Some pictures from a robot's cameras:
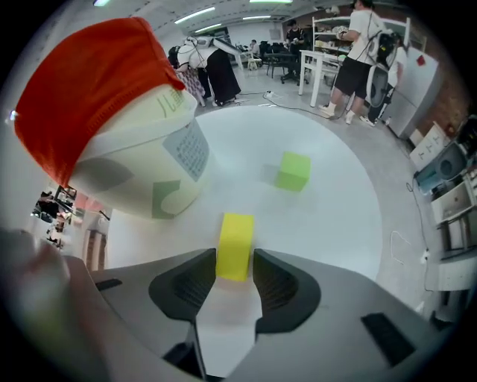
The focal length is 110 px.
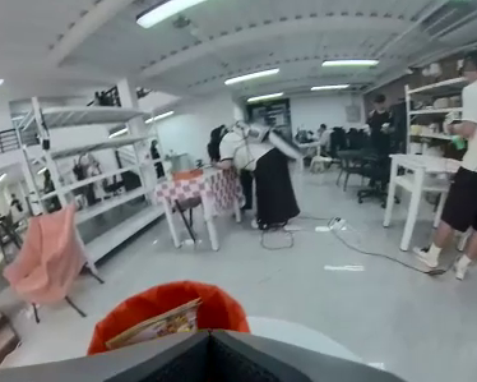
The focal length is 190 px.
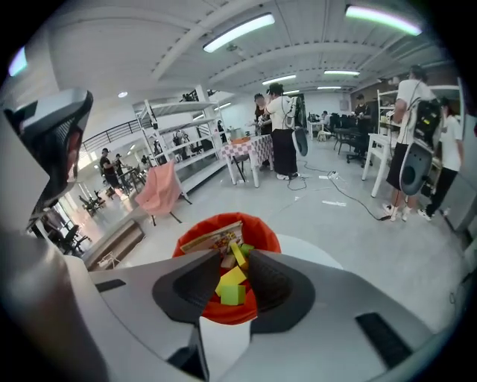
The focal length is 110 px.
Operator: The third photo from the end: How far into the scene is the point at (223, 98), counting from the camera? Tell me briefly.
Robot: Approximately 1.44 meters.
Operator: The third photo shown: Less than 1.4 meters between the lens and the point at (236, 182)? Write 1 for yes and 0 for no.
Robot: 0
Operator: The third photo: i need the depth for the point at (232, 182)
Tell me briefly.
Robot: Maybe 2.13 meters.
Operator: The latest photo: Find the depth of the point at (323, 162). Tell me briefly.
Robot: Depth: 2.04 meters.
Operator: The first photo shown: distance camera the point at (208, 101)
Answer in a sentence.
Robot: The point at (208, 101) sits about 1.67 meters away.
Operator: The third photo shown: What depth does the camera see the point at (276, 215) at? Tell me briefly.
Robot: 1.27 meters, roughly.
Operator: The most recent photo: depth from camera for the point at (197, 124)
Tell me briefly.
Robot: 2.52 meters from the camera.
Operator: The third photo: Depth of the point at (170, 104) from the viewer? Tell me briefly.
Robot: Around 1.54 meters.
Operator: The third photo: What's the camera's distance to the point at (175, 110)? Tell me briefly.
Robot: 1.92 meters.
